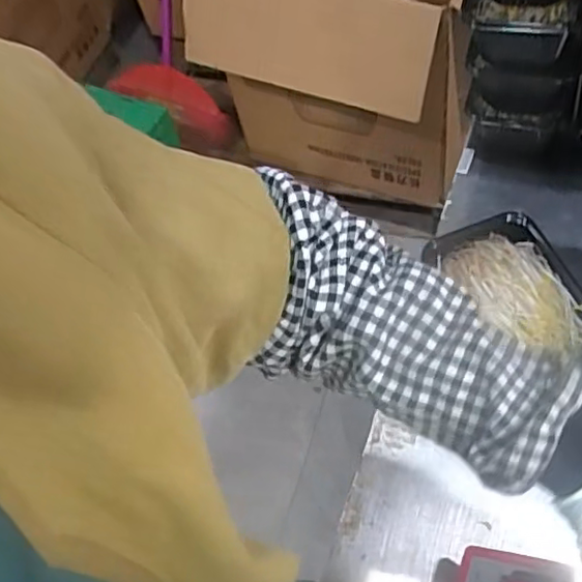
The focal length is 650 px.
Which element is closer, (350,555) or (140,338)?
(140,338)

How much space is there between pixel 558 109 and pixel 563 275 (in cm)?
21.0

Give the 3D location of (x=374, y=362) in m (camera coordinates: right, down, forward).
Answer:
(0.042, 0.037, 0.317)

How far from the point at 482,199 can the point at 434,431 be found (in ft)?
1.609

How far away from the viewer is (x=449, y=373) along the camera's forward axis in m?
0.300

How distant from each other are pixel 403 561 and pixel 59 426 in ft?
1.409

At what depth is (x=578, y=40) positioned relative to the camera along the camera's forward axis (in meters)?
0.616

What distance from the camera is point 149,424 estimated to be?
0.196 metres

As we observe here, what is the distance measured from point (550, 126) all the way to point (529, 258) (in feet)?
0.628

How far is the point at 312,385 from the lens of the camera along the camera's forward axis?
1.580 metres

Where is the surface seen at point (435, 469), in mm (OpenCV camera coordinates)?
(132, 164, 560)

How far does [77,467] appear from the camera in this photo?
19.7cm

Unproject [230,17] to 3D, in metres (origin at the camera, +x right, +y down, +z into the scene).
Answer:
(-0.096, -0.505, 1.360)

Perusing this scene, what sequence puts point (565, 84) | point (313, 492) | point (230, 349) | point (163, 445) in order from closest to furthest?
point (163, 445) < point (230, 349) < point (565, 84) < point (313, 492)

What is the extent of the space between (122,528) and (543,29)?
0.594m

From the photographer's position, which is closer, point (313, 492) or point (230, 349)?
point (230, 349)

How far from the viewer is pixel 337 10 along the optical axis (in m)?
1.228

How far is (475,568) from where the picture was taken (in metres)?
0.481

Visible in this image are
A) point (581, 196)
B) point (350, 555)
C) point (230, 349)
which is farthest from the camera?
point (581, 196)

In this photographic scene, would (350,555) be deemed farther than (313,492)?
No

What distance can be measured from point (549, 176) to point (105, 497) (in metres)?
0.701

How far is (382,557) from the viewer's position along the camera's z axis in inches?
21.31

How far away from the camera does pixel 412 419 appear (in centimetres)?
33.1
